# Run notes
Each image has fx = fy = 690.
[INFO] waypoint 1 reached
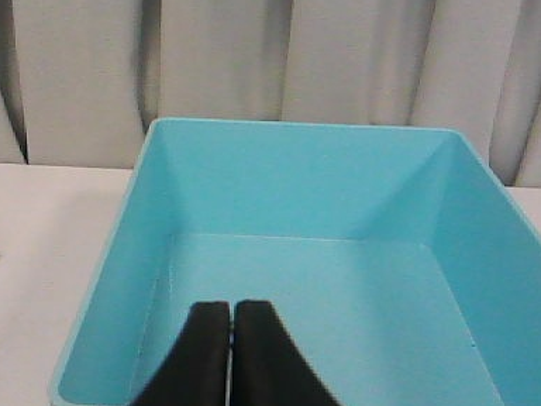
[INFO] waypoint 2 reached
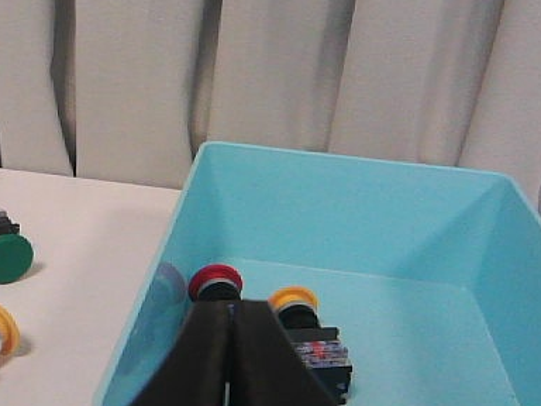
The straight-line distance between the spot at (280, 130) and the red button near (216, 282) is 0.231 metres.
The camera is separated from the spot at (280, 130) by 0.659 metres.
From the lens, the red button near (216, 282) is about 0.469 metres away.
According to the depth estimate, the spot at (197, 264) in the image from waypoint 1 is 0.537 metres from the camera.
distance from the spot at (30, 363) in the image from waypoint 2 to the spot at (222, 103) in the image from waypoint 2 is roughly 0.302 metres
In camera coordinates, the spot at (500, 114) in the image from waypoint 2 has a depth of 0.635 metres.
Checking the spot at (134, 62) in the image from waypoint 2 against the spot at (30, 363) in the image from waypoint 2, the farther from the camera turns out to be the spot at (134, 62) in the image from waypoint 2.
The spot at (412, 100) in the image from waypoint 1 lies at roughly 0.668 metres from the camera.
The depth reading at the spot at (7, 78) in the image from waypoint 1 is 0.642 metres.
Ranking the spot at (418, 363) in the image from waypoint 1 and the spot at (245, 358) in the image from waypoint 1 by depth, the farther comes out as the spot at (418, 363) in the image from waypoint 1.
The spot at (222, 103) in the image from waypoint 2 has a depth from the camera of 0.645 metres.
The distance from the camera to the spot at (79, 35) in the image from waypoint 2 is 0.616 metres.
